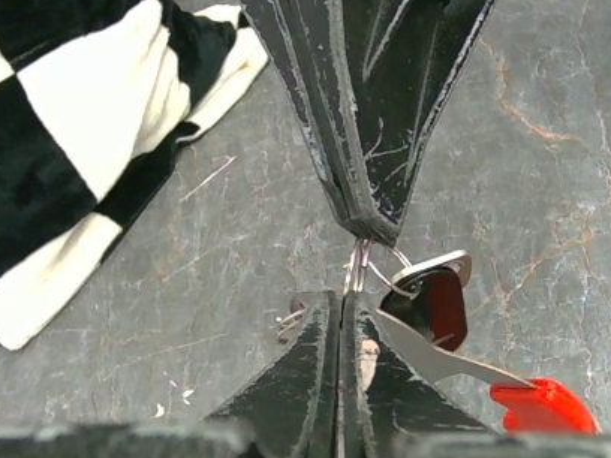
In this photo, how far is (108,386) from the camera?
0.54 meters

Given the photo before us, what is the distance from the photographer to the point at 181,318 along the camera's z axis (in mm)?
554

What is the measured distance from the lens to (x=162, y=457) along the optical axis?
0.03 meters

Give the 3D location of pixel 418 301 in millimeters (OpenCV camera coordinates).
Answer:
(28, 18, 160)

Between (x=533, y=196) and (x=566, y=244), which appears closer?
(x=566, y=244)

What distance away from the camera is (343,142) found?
5.68 inches

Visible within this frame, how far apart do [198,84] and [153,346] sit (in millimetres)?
285

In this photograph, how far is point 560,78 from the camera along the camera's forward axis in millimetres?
557

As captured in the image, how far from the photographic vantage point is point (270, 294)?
53.5cm

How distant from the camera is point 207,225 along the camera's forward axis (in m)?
0.60

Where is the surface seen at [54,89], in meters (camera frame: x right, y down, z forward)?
(-0.220, -0.124, 0.584)

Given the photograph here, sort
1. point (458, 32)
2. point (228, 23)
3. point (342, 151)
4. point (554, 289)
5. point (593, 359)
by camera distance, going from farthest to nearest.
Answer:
point (228, 23)
point (554, 289)
point (593, 359)
point (458, 32)
point (342, 151)

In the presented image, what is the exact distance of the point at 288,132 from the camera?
63.8 centimetres

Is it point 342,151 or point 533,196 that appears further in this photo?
point 533,196

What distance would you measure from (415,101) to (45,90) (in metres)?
0.50

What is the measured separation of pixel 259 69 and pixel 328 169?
0.58 metres

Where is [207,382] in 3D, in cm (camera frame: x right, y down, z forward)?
(-7.5, 11.9, 50.9)

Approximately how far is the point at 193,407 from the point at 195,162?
26.0 centimetres

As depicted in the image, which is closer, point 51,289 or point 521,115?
point 521,115

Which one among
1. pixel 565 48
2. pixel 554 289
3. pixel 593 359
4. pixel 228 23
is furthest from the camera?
pixel 228 23

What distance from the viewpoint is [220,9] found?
78.1cm

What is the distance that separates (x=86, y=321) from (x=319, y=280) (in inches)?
8.63

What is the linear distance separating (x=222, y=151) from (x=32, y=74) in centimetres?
18.2
